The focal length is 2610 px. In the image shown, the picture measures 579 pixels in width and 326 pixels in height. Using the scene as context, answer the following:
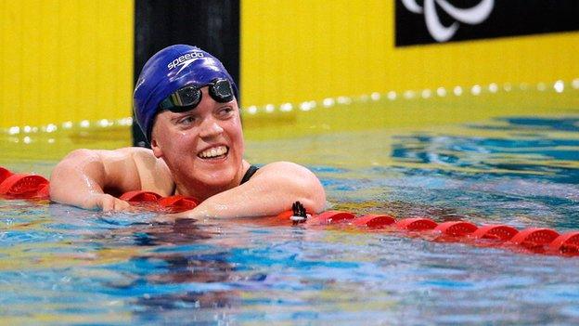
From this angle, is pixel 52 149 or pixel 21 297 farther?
pixel 52 149

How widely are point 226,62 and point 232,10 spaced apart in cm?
49

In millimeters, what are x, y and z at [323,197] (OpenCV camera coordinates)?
(134, 136, 10305)

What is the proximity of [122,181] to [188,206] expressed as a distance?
72 cm

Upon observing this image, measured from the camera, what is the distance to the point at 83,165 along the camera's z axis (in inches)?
416

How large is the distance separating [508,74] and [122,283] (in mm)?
16530

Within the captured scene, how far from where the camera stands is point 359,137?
57.3 feet

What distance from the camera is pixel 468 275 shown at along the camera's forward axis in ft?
25.3

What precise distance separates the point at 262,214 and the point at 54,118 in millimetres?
7408

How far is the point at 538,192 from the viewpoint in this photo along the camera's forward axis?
1212 cm

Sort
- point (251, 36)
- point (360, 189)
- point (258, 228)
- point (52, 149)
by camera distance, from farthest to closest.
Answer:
1. point (251, 36)
2. point (52, 149)
3. point (360, 189)
4. point (258, 228)

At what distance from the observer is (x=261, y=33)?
20000mm

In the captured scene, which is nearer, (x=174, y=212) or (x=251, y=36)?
(x=174, y=212)

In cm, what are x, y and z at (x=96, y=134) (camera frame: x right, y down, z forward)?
(-125, -19, 1694)

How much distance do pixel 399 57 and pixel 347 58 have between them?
95cm

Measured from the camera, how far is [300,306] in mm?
6898

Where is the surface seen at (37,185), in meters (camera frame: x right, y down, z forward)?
(-1.12, 0.10, 11.59)

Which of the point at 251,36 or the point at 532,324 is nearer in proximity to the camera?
the point at 532,324

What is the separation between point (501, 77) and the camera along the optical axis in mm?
23687

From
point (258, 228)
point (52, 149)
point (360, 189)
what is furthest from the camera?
point (52, 149)

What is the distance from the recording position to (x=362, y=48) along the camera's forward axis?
21609mm

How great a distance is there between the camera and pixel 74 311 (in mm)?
6797

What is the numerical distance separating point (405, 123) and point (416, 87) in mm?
3512
